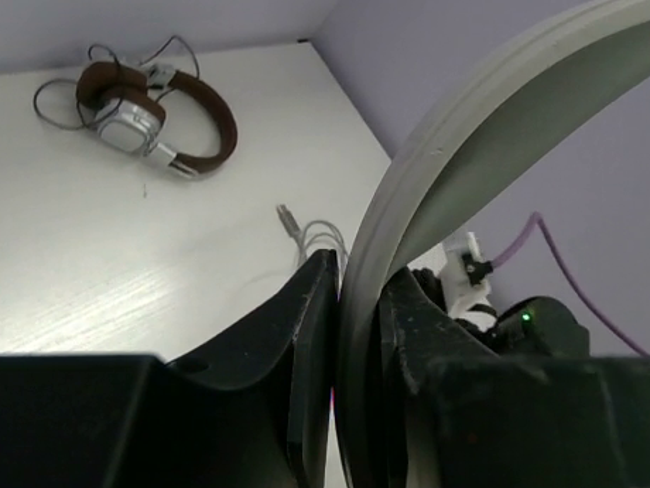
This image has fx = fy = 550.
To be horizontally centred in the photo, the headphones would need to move right.
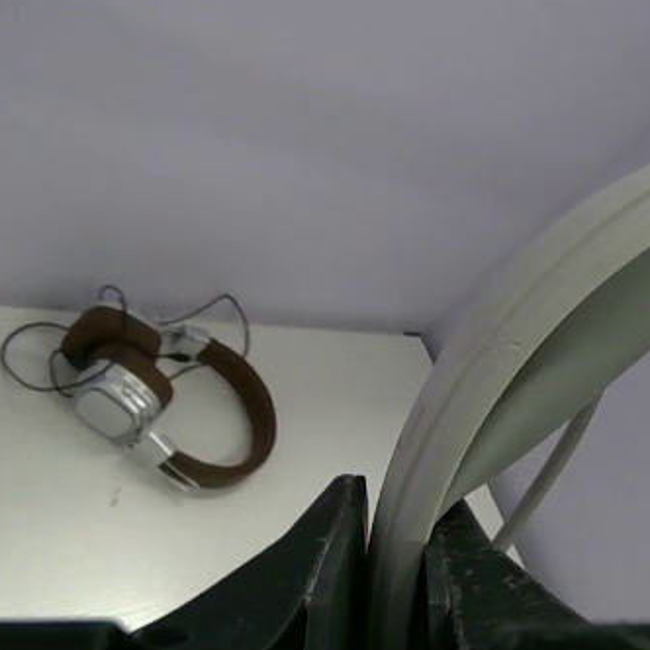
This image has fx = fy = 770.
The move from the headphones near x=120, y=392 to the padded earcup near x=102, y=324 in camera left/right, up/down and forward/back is 21 mm to the left, 56 mm up and 17 mm forward.
